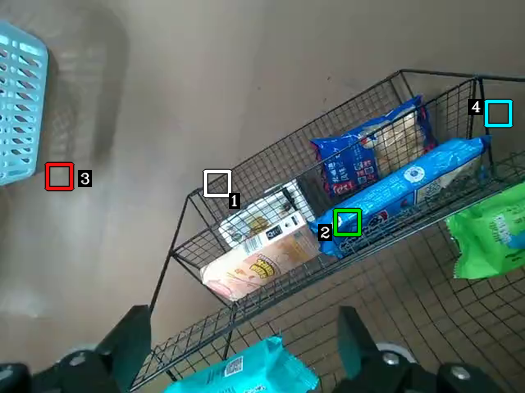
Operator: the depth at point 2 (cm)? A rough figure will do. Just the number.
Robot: 39
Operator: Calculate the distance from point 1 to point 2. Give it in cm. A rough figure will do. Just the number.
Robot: 29
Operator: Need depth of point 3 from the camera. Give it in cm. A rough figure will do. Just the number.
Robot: 61
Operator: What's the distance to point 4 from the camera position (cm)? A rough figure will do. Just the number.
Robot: 54
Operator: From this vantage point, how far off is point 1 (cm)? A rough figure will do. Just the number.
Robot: 59
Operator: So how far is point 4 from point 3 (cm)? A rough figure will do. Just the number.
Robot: 81
